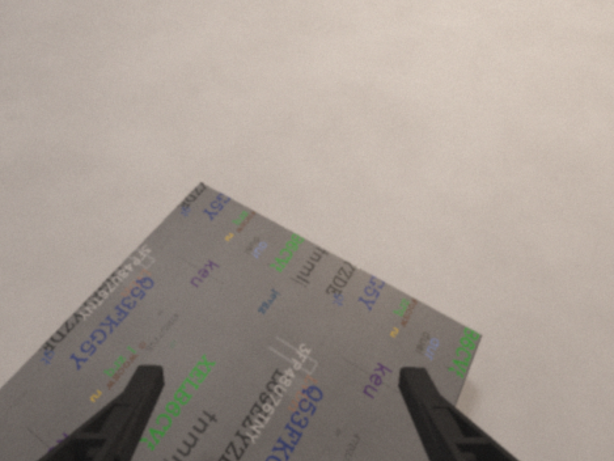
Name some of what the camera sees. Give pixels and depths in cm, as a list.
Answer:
- box [233, 405]: 14.6 cm

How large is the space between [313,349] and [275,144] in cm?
15.5

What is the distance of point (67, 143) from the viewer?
25.7 centimetres

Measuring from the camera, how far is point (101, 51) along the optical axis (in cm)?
31.2

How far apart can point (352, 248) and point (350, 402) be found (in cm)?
9.9

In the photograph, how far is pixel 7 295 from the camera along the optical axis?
0.197 meters

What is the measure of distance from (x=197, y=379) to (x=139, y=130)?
18.8 centimetres

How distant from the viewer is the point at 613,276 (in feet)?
0.779

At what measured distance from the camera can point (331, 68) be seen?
322 millimetres

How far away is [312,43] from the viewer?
13.31 inches

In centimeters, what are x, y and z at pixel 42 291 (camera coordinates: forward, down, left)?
(20.0, 3.2, 14.0)

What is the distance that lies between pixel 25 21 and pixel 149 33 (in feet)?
0.352

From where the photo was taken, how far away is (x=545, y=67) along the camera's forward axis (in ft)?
1.125

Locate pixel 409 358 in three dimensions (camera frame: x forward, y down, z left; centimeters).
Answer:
(16.2, 5.1, -4.1)

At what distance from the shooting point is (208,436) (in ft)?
0.456
